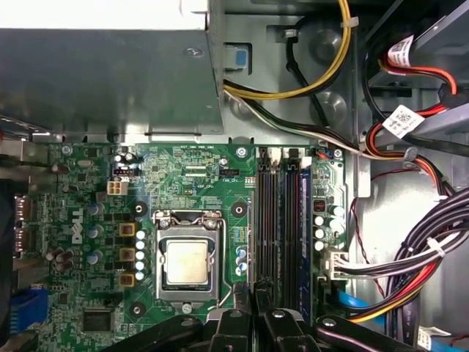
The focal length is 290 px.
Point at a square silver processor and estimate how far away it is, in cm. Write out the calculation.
Position in the image: (186, 262)
Opposite edges: (186, 240), (186, 284)
Size in the image = 284 - 240 = 44 px
True size: about 3.3 cm
Distance = focal length * true size / size in the image = 290 * 3.3 / 44 = 21.8 cm
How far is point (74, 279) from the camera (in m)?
0.216
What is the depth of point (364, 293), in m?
0.225
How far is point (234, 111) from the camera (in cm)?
23.2
